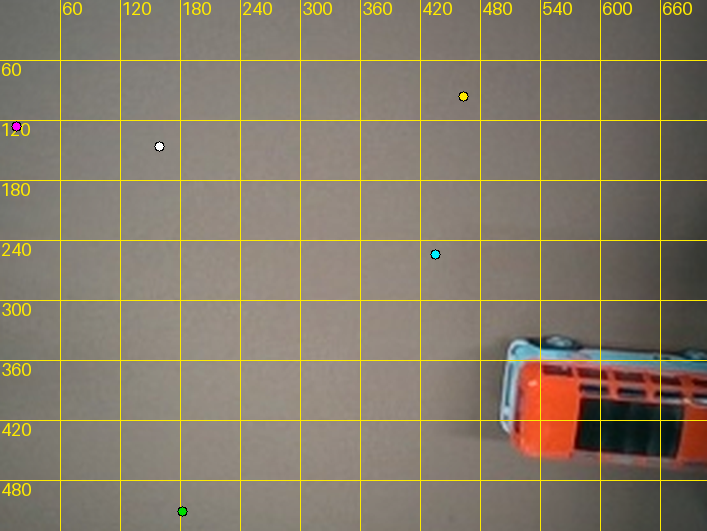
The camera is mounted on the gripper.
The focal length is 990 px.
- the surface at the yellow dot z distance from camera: 49 centimetres
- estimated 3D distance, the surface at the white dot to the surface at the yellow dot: 15 centimetres
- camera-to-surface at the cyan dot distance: 51 centimetres
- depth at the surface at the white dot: 51 centimetres
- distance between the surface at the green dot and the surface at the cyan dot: 20 centimetres
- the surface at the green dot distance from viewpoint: 56 centimetres
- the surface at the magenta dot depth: 51 centimetres
